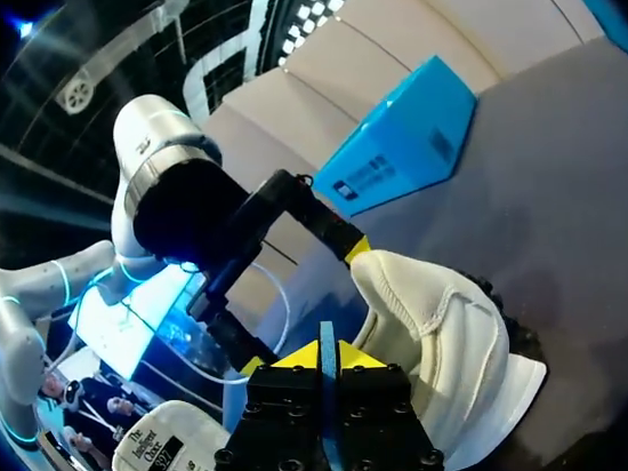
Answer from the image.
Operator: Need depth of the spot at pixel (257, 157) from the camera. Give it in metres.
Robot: 1.731 metres
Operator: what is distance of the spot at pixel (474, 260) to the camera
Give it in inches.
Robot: 7.4 inches
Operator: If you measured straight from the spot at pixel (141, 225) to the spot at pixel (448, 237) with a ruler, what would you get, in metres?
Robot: 0.282 metres
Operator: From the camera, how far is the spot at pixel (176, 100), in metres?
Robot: 4.164 metres
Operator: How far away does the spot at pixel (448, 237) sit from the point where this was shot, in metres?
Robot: 0.243 metres
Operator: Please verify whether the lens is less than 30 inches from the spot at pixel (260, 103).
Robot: no
